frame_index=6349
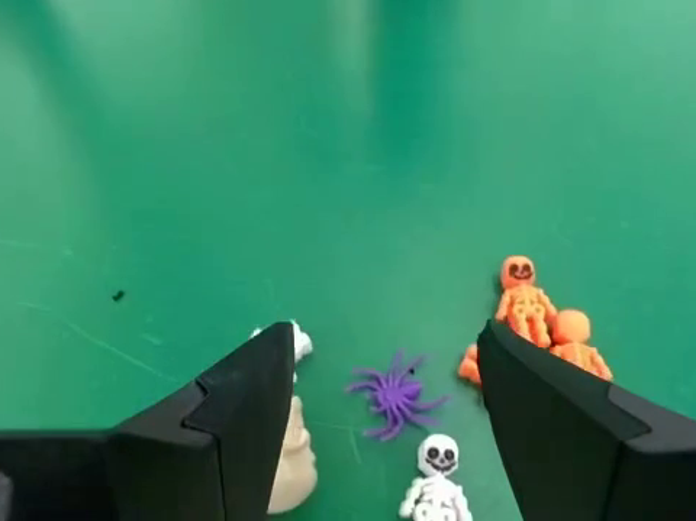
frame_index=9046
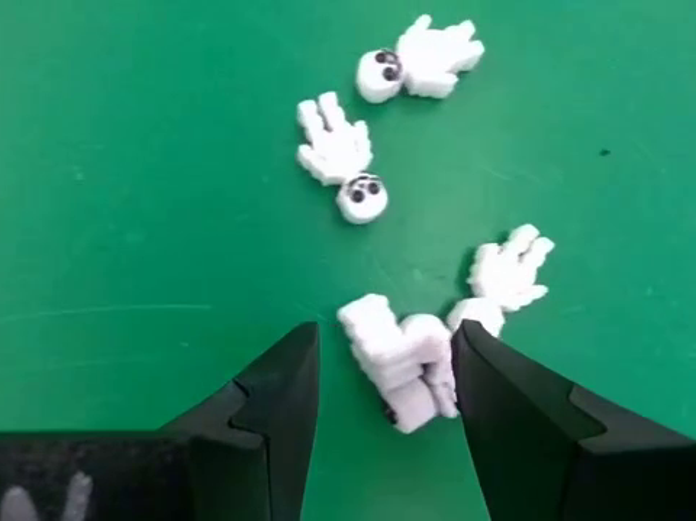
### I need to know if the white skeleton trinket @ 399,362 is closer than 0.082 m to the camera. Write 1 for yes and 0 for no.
0

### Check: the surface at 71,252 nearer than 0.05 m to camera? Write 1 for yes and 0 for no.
0

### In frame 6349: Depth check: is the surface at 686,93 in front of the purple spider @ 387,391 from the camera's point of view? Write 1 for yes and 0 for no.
0

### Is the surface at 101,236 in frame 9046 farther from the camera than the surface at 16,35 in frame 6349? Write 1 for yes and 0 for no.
0

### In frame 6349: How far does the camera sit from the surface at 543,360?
0.084 m.

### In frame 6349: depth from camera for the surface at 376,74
0.259 m.

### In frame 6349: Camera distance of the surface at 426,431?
0.163 m.

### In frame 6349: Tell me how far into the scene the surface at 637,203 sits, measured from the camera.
0.212 m.

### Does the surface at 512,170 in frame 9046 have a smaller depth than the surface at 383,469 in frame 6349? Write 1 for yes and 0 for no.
1

